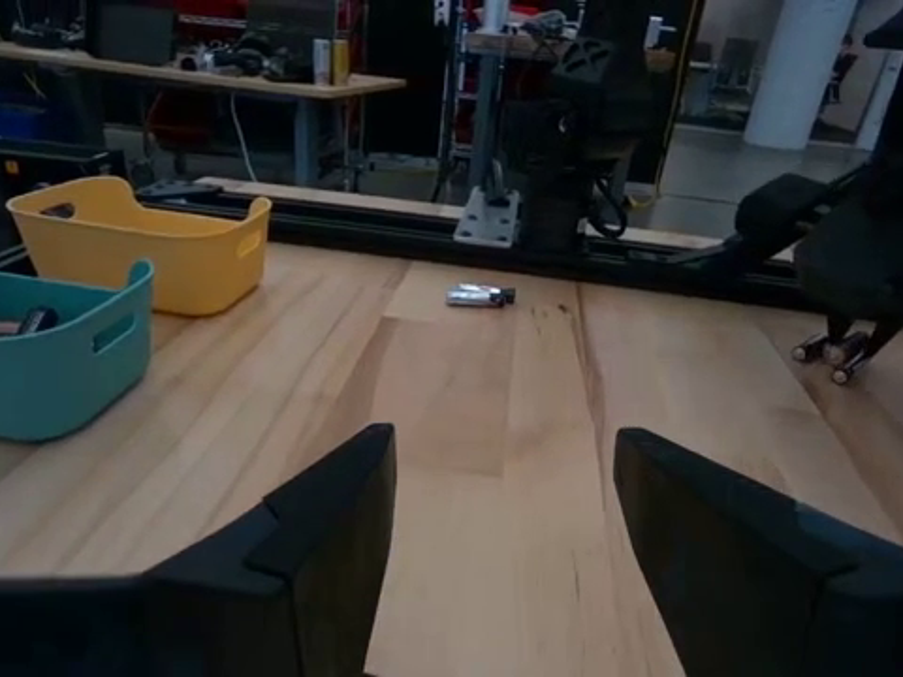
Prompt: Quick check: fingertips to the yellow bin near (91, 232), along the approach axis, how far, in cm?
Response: ~27.1 cm.

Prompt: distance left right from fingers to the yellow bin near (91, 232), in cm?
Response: Left 22.8 cm.

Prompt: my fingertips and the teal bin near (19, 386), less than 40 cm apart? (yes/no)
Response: Yes.

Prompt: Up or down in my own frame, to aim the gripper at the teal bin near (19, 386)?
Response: Down.

